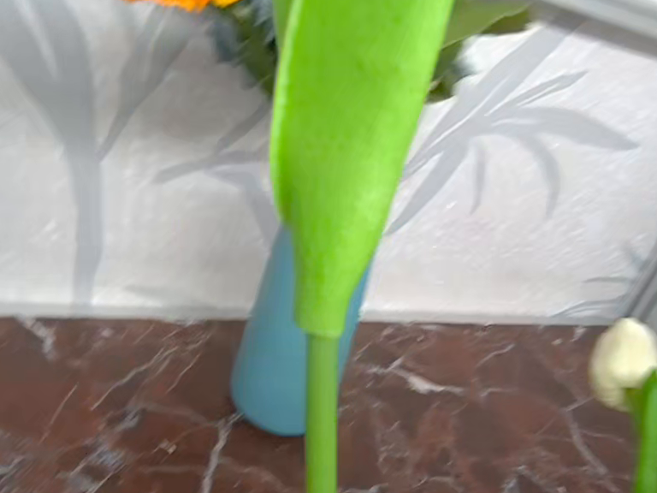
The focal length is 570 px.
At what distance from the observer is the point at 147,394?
509 mm

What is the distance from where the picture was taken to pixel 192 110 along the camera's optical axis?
54.9 cm

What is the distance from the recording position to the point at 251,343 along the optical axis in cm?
49.0

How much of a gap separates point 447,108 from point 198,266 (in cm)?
32.1

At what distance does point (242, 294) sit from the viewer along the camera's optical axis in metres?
0.673

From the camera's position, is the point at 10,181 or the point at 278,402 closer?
the point at 278,402

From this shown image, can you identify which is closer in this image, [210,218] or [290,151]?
[290,151]

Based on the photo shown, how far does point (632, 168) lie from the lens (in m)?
0.789

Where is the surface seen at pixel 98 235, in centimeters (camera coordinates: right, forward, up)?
(-23.2, 57.8, 0.9)

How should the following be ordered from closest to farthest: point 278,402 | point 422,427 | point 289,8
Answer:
point 289,8, point 278,402, point 422,427

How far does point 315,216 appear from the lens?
3.10 inches

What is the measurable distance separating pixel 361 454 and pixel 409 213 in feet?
0.941

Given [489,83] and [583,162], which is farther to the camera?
[583,162]

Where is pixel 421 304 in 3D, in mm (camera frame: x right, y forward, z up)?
(126, 783, -74)

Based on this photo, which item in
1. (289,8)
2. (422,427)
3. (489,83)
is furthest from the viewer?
(489,83)

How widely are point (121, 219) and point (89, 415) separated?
0.188 m

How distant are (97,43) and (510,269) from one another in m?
0.583

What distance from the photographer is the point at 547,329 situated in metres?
0.802

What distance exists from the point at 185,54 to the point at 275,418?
1.029 ft

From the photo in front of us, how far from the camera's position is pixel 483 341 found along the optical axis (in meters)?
0.735

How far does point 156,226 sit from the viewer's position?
0.594 m

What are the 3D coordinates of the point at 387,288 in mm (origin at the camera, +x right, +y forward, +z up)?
(75, 748, -51)

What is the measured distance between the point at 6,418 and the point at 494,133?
22.28 inches
